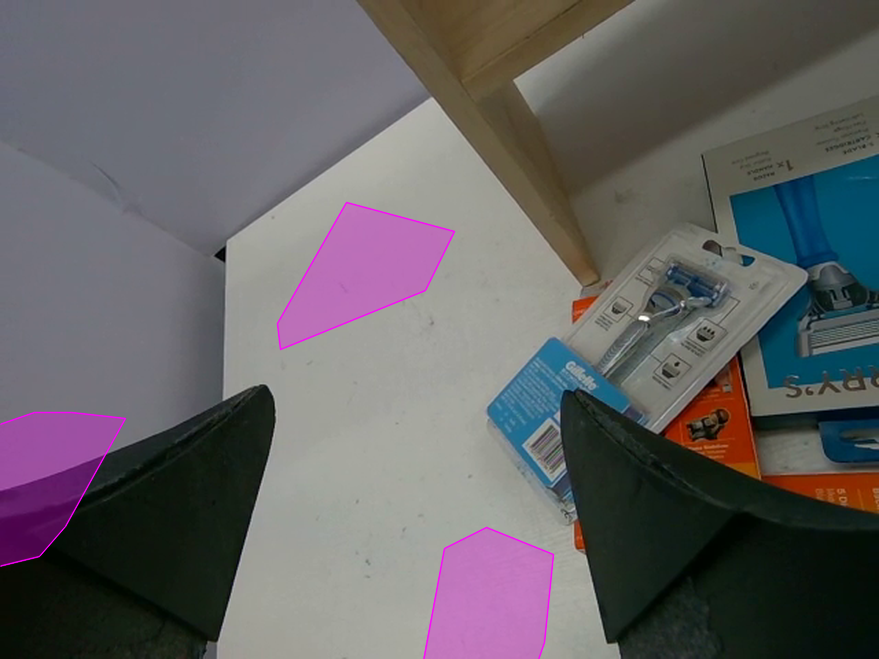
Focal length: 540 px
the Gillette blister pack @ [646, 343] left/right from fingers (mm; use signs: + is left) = -132
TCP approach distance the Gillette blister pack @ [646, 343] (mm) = 127
